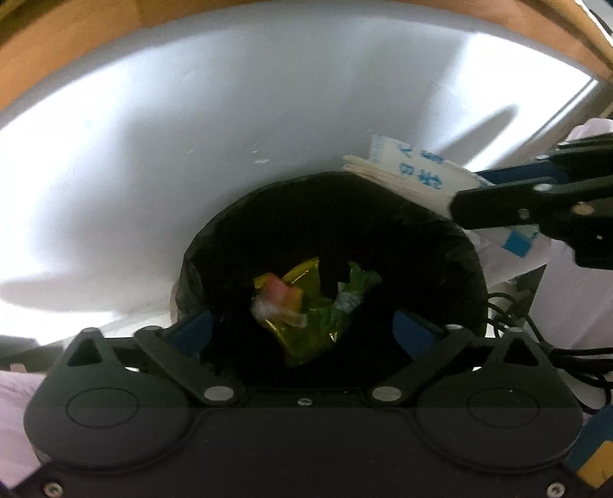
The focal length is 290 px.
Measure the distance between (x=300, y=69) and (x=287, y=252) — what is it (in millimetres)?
220

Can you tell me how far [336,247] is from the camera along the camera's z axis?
355 millimetres

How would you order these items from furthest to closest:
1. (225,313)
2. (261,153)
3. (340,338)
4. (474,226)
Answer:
1. (340,338)
2. (225,313)
3. (261,153)
4. (474,226)

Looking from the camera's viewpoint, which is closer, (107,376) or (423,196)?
(107,376)

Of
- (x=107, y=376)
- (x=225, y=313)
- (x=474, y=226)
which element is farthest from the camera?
(x=225, y=313)

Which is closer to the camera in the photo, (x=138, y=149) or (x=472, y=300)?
(x=138, y=149)

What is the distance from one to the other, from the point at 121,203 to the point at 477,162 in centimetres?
58.9

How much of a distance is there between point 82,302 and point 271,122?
38.0cm

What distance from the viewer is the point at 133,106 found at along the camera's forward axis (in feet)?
0.425

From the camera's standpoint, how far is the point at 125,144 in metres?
0.152

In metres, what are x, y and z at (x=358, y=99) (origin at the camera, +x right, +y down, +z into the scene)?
(0.044, -0.116, 0.211)

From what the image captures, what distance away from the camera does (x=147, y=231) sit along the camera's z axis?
260 mm

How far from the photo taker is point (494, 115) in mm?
324

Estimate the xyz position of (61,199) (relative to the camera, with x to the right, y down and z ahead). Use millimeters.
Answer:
(-182, -33, 157)

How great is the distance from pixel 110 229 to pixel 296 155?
189 millimetres

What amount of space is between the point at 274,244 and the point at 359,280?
5.18 inches

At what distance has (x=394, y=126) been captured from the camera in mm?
272

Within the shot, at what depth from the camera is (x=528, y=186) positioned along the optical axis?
0.082 m

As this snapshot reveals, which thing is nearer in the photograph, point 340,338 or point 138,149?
point 138,149

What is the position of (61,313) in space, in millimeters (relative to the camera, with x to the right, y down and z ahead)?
(-397, 117, 334)

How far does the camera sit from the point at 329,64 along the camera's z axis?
0.164 m

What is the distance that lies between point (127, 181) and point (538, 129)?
752 millimetres

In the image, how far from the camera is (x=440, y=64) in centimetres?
19.4
